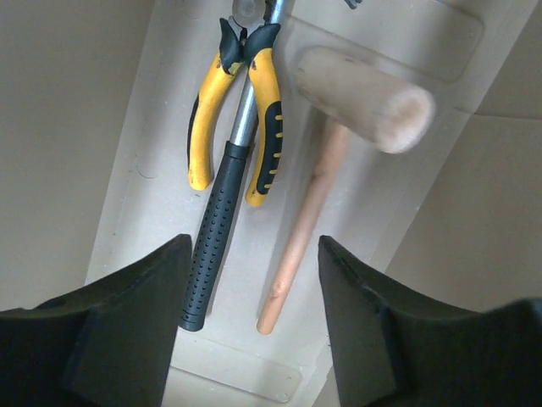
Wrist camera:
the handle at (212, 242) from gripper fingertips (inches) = 2.7
